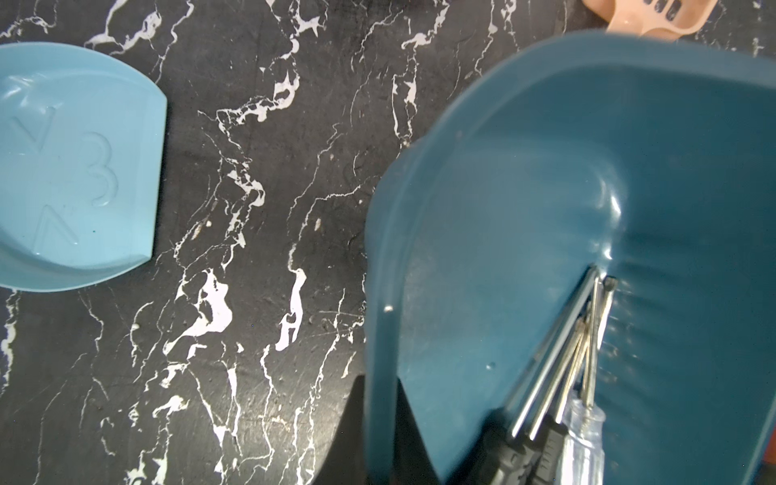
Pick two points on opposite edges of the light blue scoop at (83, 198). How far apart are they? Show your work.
Actual span ≈ 14.8 cm
Endpoints: (83, 48), (83, 285)
Span in the image = 285 − 48 = 237 px
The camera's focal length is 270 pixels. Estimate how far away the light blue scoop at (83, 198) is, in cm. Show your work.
Depth = focal length × actual span / span in the image = 270 × 14.8 / 237 = 16.9 cm
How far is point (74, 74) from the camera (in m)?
0.186
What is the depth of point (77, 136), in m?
0.185
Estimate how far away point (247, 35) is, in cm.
19.9
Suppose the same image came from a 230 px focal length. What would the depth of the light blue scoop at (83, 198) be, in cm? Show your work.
Depth = focal length × actual span / span in the image = 230 × 14.8 / 237 = 14.4 cm
